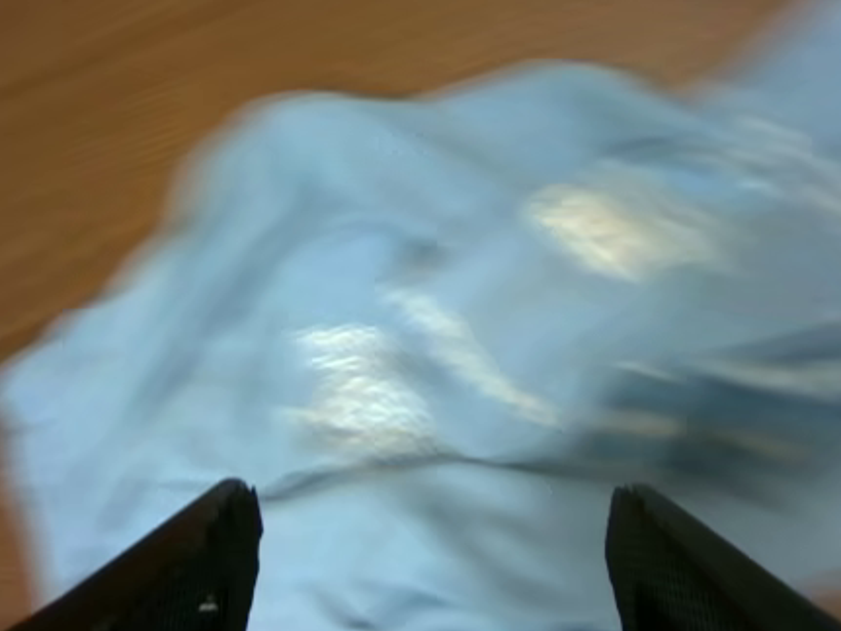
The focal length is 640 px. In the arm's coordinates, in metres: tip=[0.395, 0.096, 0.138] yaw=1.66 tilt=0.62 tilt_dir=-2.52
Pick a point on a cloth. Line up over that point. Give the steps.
Cloth: pixel (529, 288)
Where the gripper would land: (568, 416)
Gap right in the image ≈ -0.014 m
Gap up in the image ≈ 0.047 m
Image right, in the arm's axes = (cos(yaw), sin(yaw)) = (cos(1.66), sin(1.66)) = (-0.089, 0.996)
Image up, in the arm's axes = (-sin(yaw), cos(yaw)) = (-0.996, -0.089)
Move = gap right × image right + gap up × image up = -0.014 × (-0.089, 0.996) + 0.047 × (-0.996, -0.089) = (-0.046, -0.018) m
Target = tip + move = (0.395, 0.096) + (-0.046, -0.018) = (0.349, 0.078) m
Length of the move = √((-0.046)² + (-0.018)²) = 0.049 m
Lined up already (within 0.02 m)? 0.049 ≥ 0.02, so no
